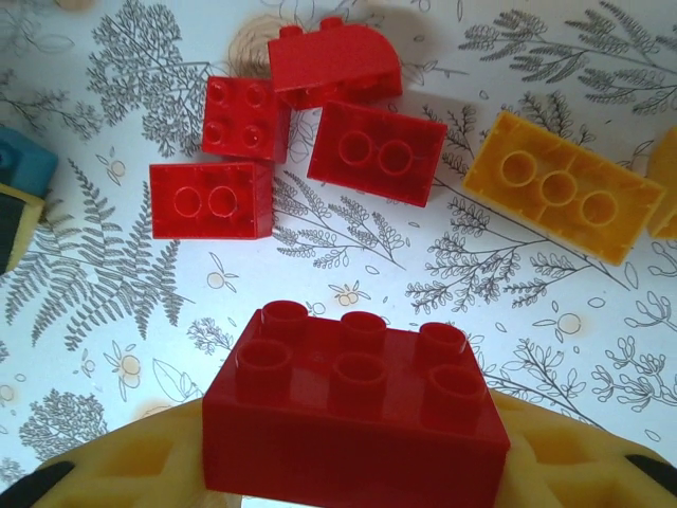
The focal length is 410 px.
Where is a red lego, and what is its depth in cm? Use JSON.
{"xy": [355, 413], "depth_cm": 6.1}
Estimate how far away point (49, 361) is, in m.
0.221
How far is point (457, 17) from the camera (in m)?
0.169
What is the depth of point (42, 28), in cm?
20.0
